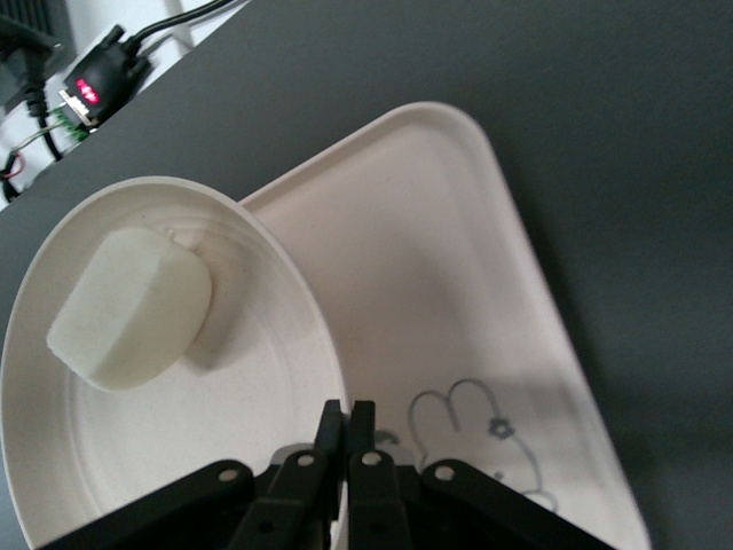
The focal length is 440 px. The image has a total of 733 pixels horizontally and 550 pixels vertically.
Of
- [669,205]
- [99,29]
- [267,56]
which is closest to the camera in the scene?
[669,205]

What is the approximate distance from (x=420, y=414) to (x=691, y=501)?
106 millimetres

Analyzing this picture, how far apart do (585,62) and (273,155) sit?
15.7cm

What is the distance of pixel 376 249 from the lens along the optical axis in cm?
21.5

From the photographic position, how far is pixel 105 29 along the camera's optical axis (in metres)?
0.317

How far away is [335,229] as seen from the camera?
0.738 feet

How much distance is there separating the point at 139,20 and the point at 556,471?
0.365 m

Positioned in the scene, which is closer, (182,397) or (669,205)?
(669,205)

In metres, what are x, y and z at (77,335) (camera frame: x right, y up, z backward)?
(-0.107, -0.021, -0.160)

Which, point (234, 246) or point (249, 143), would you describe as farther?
point (249, 143)

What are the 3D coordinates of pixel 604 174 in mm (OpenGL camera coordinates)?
(92, 40, -173)

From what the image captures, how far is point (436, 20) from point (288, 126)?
0.092 m

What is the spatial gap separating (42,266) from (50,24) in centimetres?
23.7

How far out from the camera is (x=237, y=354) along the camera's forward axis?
7.42 inches

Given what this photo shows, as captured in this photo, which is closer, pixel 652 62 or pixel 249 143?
pixel 652 62

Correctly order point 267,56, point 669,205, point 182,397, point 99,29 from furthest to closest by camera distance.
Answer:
point 99,29
point 267,56
point 182,397
point 669,205

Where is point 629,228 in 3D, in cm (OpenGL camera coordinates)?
(10.0, 1.9, -17.0)

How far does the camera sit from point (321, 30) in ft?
0.755

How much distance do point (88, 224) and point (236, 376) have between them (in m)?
0.090

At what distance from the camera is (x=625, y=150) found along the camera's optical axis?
17.0 centimetres

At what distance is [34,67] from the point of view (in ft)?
1.053

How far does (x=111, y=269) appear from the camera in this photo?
167 mm

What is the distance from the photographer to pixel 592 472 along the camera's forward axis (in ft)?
0.571
